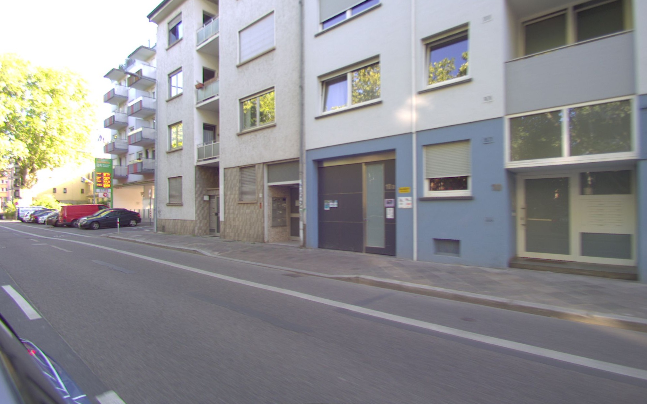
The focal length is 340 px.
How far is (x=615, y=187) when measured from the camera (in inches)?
283

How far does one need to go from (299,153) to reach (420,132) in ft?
14.9

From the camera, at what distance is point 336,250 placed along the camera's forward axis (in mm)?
11131

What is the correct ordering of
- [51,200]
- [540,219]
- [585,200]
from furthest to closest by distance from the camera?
[51,200]
[540,219]
[585,200]

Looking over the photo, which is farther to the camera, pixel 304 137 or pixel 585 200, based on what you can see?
pixel 304 137

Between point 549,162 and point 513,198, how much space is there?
3.95 ft

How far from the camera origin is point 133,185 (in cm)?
3455

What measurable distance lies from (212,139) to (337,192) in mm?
9731

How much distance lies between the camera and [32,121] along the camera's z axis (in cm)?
5332

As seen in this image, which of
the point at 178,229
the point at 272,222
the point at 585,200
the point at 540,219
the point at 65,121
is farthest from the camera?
the point at 65,121

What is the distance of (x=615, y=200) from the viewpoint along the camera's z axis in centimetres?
716

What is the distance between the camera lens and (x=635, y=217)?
22.8 feet

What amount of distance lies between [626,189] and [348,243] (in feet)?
22.4

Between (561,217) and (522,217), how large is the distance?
790 millimetres

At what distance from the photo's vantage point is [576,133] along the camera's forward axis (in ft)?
22.2

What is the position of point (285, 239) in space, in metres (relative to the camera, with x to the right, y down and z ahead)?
(-1.37, 1.56, 13.97)

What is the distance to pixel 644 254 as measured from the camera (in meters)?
6.85

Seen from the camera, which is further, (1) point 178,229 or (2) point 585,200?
(1) point 178,229

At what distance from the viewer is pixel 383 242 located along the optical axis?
32.8ft

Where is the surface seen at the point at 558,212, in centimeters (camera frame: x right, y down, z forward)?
(561, 26, 784)

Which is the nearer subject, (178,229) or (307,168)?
(307,168)

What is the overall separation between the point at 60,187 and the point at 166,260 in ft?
275

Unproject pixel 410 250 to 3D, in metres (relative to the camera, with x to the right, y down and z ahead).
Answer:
(2.48, 1.30, 9.02)
